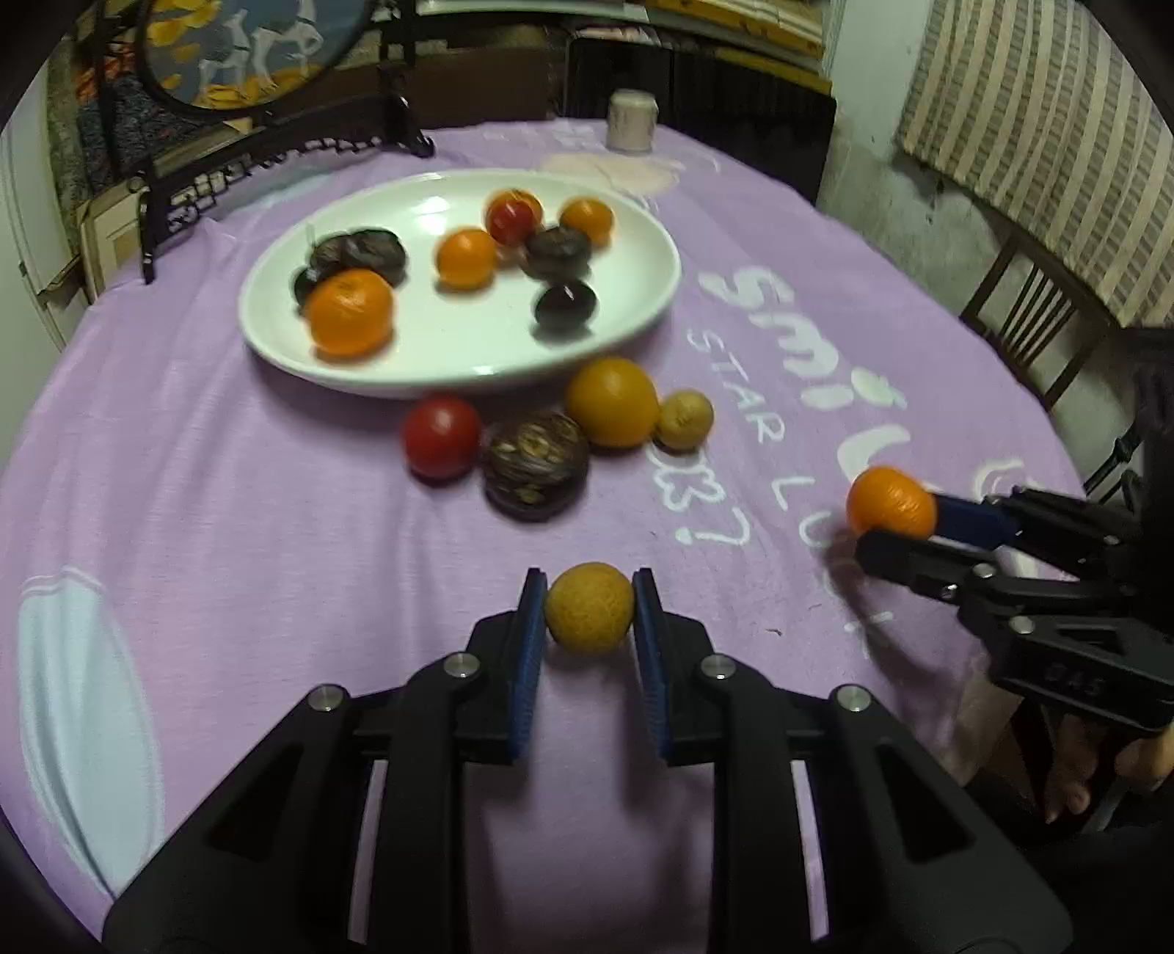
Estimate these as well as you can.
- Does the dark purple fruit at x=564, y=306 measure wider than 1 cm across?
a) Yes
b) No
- a)
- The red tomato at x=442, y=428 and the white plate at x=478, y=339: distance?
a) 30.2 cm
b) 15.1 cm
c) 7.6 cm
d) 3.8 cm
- c)
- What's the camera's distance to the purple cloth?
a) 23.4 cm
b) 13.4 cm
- b)
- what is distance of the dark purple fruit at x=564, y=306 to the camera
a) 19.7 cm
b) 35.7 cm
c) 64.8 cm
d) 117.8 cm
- a)
